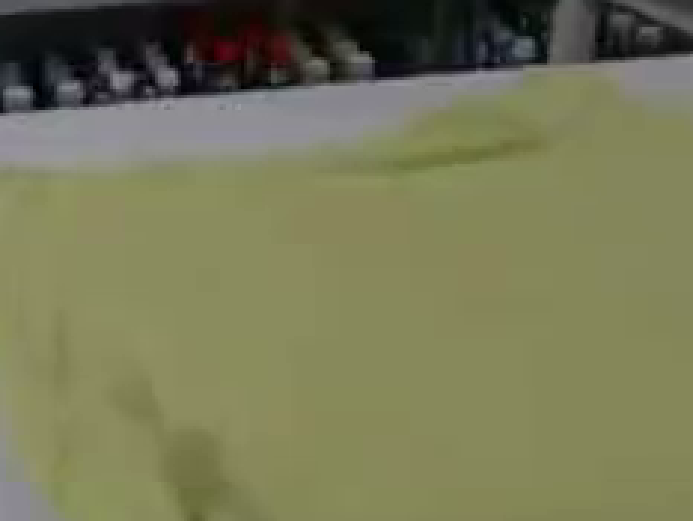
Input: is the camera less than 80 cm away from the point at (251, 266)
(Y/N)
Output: Y
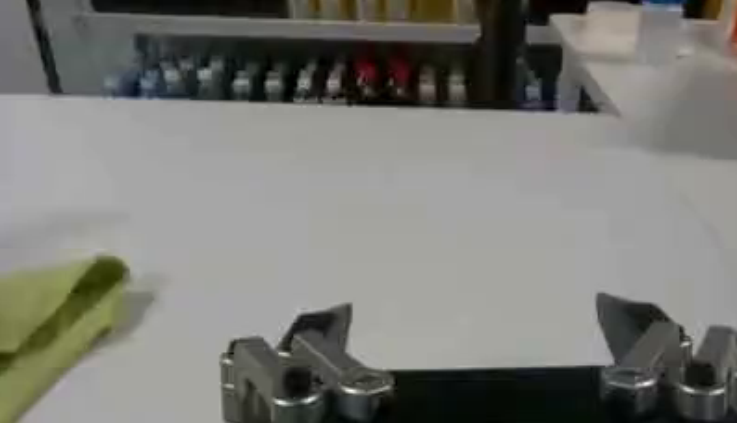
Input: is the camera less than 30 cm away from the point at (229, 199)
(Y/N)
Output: N
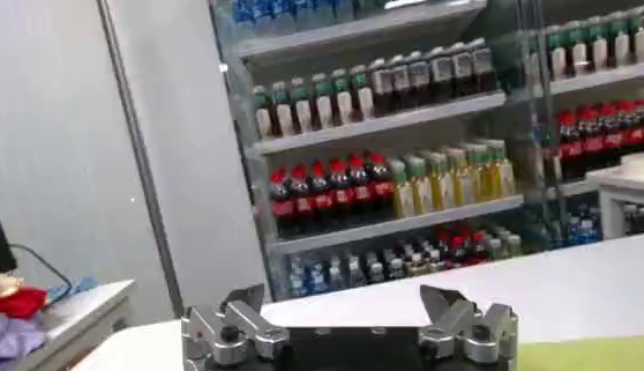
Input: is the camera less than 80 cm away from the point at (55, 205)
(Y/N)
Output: N
